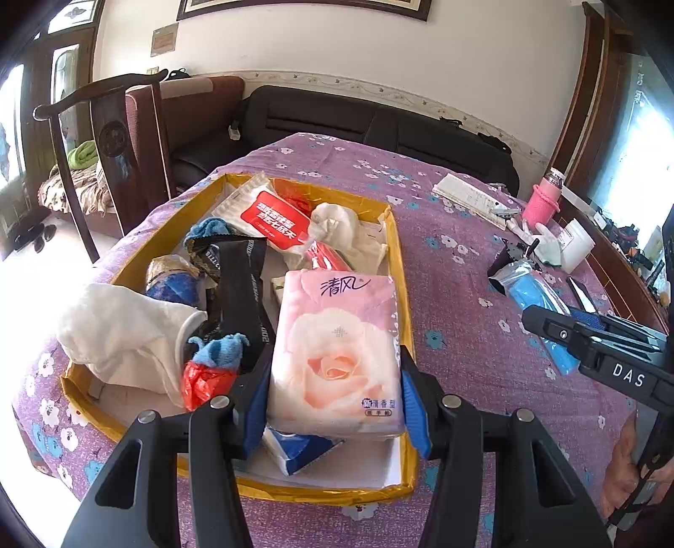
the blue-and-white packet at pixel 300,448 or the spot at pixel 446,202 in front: the blue-and-white packet at pixel 300,448
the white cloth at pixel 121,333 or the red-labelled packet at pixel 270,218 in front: the white cloth
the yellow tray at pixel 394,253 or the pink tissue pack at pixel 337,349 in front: the pink tissue pack
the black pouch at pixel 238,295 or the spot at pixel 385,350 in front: the spot at pixel 385,350
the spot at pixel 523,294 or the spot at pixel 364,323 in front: the spot at pixel 364,323
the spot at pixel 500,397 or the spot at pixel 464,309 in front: the spot at pixel 500,397
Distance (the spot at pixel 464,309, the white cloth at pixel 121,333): 321 mm
